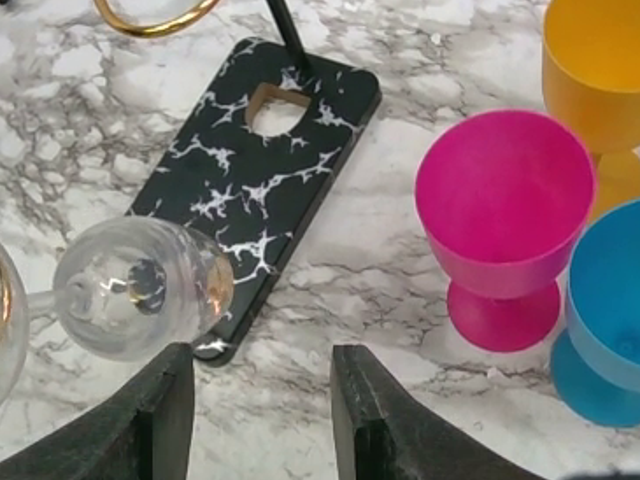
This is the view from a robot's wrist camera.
**Estimate the distance from the camera to the point at 97,395. (Unit: centimetres) Format: JSON**
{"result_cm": 51.6}

**How far off is the point at 307,421 from whoever took this picture (centimetres)? Format: JSON**
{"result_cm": 47.2}

**How far are the point at 372,225 and the point at 258,475 from each other (centimetres)? Format: JSON**
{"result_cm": 19.9}

**Distance to the point at 372,225 exceeds distance to the point at 614,13 by how much (centimetres)? Format: JSON**
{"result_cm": 13.8}

